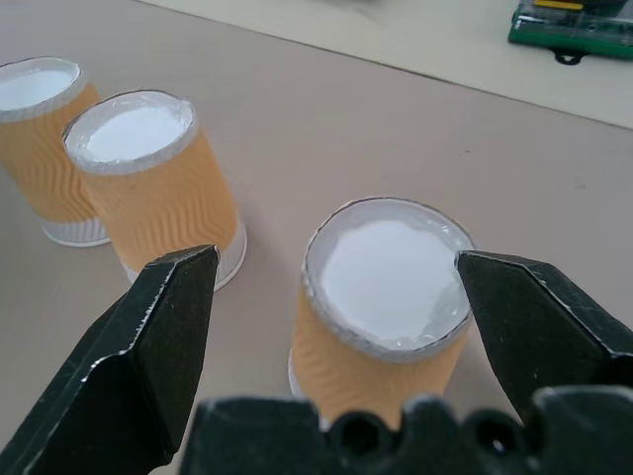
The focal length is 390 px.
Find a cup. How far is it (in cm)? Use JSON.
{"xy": [45, 91], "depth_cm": 19.3}
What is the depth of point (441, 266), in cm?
12.0
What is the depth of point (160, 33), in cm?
40.3
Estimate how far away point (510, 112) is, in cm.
28.5
